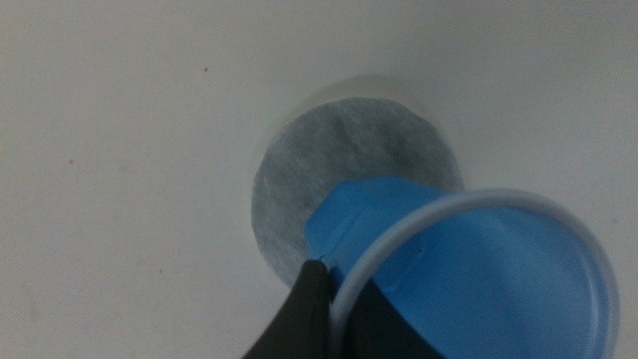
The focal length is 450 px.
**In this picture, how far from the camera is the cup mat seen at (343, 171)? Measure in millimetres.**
Approx. 193 millimetres

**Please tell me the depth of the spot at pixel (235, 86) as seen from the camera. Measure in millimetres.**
Approx. 187 millimetres

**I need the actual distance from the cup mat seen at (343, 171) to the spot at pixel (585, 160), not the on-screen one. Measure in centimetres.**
Approx. 11.0 centimetres

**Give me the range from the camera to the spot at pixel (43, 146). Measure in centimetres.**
Approx. 18.2 centimetres

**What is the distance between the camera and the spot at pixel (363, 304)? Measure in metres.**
Approx. 0.091 metres

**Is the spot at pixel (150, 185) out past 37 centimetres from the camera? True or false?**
False

